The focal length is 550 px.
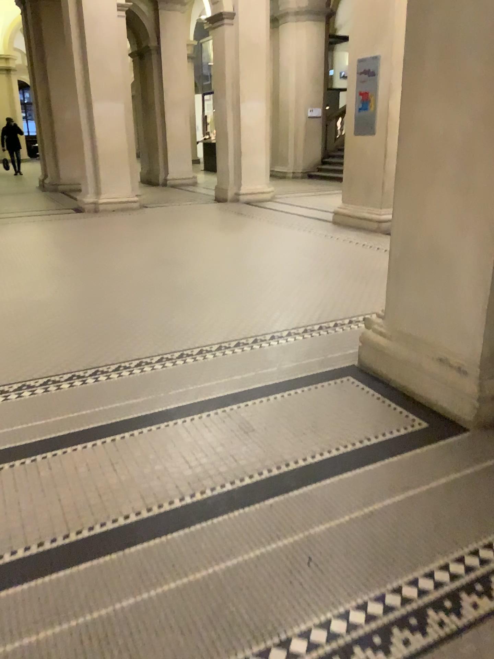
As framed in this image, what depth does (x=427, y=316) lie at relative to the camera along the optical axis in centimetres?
262

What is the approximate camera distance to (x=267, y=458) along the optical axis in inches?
87.0

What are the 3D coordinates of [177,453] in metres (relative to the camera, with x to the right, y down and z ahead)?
(-0.28, 0.54, 2.25)

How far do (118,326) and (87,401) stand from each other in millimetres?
1087

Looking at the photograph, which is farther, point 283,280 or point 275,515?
point 283,280

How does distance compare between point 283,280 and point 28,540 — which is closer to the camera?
point 28,540

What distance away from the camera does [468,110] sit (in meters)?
2.21

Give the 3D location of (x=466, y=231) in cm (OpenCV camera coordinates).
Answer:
(94, -39, 233)

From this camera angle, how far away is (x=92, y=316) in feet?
12.8

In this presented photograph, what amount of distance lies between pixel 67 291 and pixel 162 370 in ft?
6.12

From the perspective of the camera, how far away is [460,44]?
2193 millimetres

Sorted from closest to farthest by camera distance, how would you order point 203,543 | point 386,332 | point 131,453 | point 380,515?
point 203,543, point 380,515, point 131,453, point 386,332

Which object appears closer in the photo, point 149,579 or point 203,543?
point 149,579

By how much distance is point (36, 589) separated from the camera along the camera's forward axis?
1574 mm

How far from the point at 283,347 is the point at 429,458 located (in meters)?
1.32

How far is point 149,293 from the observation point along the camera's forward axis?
444 cm

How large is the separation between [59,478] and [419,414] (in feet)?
5.26

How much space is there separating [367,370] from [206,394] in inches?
35.8

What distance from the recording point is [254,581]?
159cm

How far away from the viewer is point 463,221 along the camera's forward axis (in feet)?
7.67

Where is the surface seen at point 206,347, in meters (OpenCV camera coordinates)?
(-0.25, 0.16, 3.37)

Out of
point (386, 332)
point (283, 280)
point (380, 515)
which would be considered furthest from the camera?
point (283, 280)

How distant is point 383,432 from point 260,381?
0.76m
